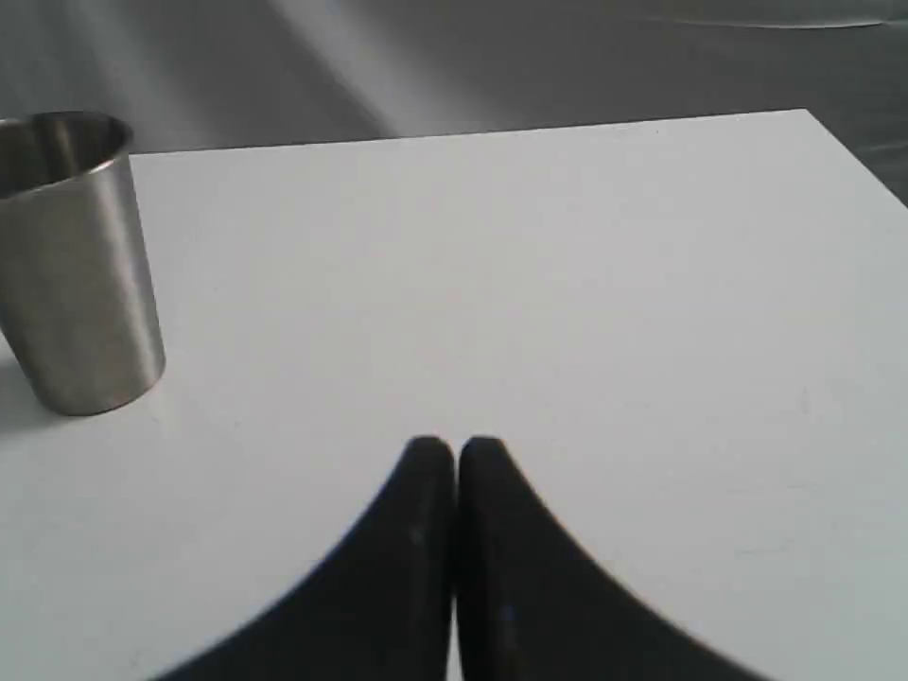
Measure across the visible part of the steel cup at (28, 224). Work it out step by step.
Real size ≈ 13.8 cm
Edge pixels: (12, 119), (59, 413)
Apparent size = √((59 - 12)² + (413 - 119)²) = 298 px
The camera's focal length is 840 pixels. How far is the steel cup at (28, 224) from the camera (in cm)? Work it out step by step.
Depth = focal length × real size / apparent size = 840 × 13.8 / 298 = 38.9 cm
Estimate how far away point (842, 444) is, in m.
0.389
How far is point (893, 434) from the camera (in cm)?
39.4
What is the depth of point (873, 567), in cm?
33.0
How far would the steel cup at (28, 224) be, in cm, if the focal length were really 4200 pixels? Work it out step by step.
Depth = focal length × real size / apparent size = 4200 × 13.8 / 298 = 194.5 cm
